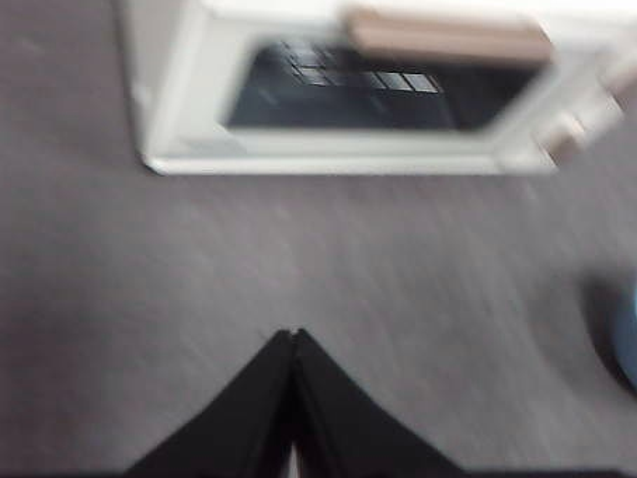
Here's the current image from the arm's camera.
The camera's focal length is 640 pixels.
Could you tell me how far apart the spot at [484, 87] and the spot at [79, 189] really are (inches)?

11.6

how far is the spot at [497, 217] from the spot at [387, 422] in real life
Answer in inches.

19.9

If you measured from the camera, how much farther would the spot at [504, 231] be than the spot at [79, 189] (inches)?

5.1

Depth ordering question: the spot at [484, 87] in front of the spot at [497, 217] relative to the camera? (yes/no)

yes

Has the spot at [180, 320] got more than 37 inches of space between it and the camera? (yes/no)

no

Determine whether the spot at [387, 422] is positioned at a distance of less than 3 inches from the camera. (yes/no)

no

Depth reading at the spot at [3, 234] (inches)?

15.9

